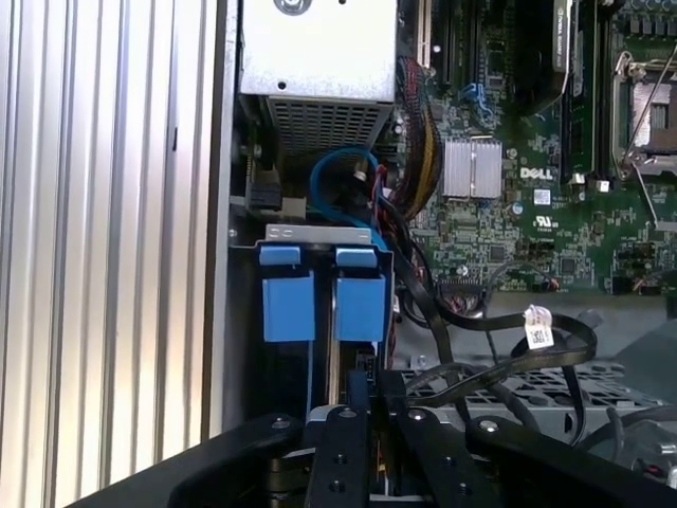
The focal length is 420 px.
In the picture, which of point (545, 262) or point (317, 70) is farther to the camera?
point (545, 262)

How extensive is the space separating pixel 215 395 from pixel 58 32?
1.067 feet

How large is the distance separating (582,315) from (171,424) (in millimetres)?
330

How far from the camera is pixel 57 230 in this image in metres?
0.317

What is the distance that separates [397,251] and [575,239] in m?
0.181

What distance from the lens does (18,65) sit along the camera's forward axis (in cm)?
31.7

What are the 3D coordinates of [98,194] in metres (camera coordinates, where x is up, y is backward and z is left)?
(0.050, -0.320, 0.186)

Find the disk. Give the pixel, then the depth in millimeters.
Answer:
[361,309], 175 millimeters

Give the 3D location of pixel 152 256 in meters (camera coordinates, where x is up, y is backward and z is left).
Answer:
(0.002, -0.323, 0.145)

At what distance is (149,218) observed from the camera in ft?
1.061

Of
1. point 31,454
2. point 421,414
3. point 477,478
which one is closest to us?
point 477,478

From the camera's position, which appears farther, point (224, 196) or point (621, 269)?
point (621, 269)

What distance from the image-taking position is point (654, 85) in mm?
324

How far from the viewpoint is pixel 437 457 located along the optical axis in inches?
3.54

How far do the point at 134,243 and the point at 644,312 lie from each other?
1.346 feet

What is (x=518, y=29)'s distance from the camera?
0.306m

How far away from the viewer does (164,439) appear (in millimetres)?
323

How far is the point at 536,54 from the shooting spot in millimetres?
271
